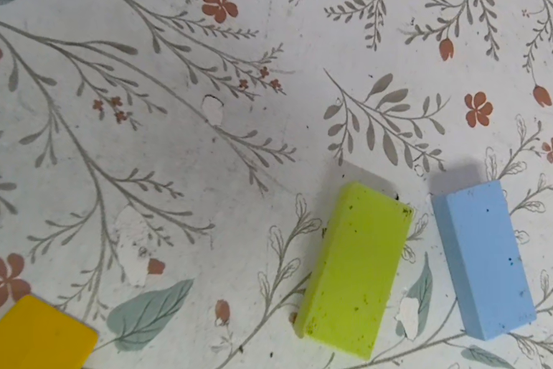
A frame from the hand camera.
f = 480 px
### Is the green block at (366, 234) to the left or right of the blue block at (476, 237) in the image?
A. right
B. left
B

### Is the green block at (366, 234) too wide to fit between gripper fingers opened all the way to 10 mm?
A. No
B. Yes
B

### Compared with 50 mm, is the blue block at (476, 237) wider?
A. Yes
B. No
B

